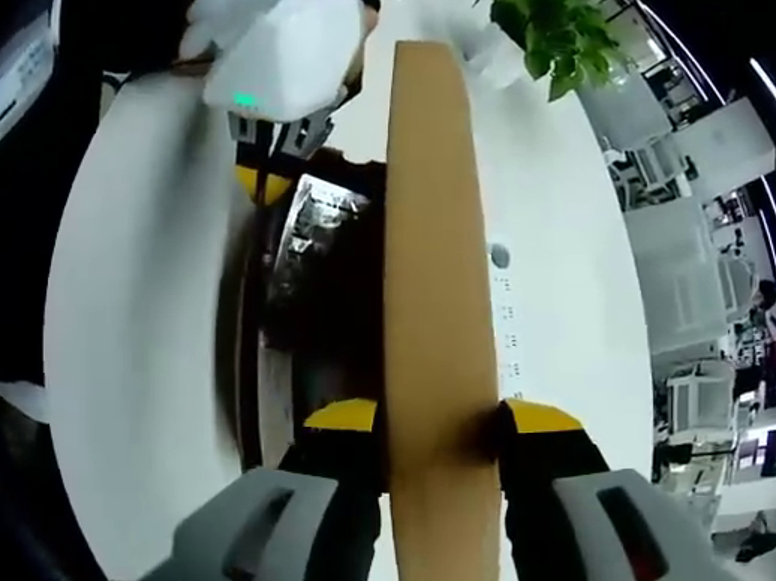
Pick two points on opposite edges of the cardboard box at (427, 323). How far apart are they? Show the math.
Physical span ≈ 3.8 cm
Edges: (383, 324), (490, 322)
Span in the image = √((490 − 383)² + (324 − 322)²) = 107 px
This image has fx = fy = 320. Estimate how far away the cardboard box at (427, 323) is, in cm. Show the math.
Depth = focal length × physical span ÷ span in the image = 320 × 3.8 ÷ 107 = 11.4 cm
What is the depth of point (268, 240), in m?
0.268
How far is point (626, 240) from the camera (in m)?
0.799
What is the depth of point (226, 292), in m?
0.262
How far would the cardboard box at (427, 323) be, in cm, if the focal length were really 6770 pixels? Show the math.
Depth = focal length × physical span ÷ span in the image = 6770 × 3.8 ÷ 107 = 240.4 cm
